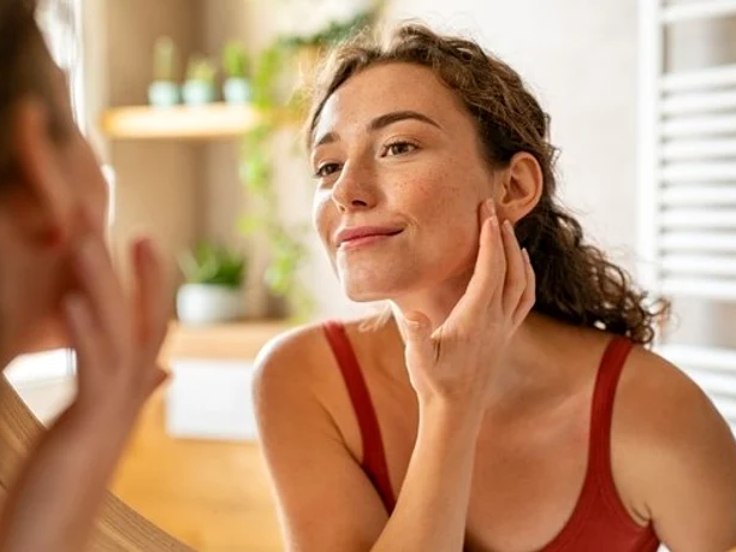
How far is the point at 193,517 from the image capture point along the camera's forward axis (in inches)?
98.3

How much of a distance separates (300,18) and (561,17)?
815 millimetres

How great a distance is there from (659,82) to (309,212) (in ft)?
3.50

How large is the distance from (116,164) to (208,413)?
69 cm

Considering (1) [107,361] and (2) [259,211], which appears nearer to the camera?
(1) [107,361]

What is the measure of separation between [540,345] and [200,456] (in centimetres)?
157

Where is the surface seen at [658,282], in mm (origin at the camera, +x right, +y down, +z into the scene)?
(468, 10, 1684)

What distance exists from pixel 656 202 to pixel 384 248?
3.13 ft

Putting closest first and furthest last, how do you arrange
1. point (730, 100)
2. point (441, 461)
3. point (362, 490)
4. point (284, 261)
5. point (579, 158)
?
point (441, 461)
point (362, 490)
point (730, 100)
point (579, 158)
point (284, 261)

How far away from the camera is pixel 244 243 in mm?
2718

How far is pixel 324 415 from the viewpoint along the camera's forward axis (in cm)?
94

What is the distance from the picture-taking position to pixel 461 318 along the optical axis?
765 mm

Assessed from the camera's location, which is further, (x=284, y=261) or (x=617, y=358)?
(x=284, y=261)

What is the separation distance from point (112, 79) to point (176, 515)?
3.54ft

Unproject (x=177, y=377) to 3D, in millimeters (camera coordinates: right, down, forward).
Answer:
(-437, 232, 2408)

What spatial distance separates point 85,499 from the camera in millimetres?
364

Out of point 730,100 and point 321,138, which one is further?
point 730,100

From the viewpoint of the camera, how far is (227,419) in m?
2.36

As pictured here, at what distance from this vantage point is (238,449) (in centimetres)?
238

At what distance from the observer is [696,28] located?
5.52 ft

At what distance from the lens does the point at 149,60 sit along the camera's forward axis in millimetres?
2729

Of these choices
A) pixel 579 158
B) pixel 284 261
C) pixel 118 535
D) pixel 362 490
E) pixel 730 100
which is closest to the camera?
pixel 118 535

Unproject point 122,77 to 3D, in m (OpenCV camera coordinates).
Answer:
(-0.62, -0.50, 2.64)
